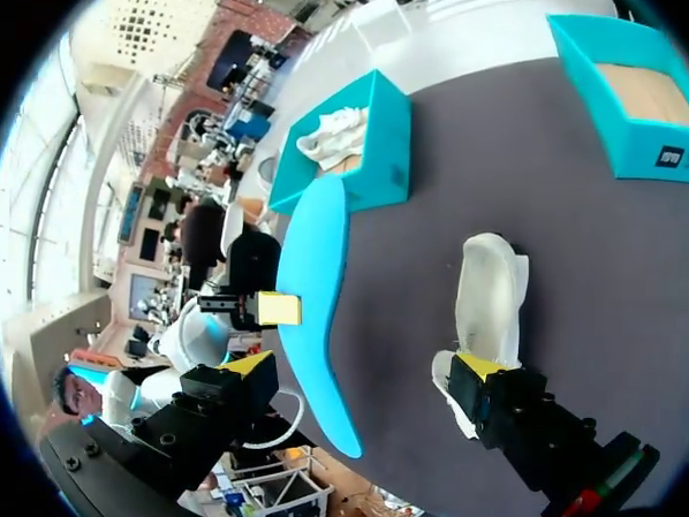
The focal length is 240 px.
In this picture, how far from the camera is point (x=378, y=167)?
A) 282 mm
B) 408 mm
C) 195 mm
D) 591 mm
-> B
In this picture, how far from the camera is point (x=475, y=219)?
A) 623 mm
B) 360 mm
-> B
In this picture, how far from the camera is point (x=292, y=249)?
A) 337 mm
B) 197 mm
-> B
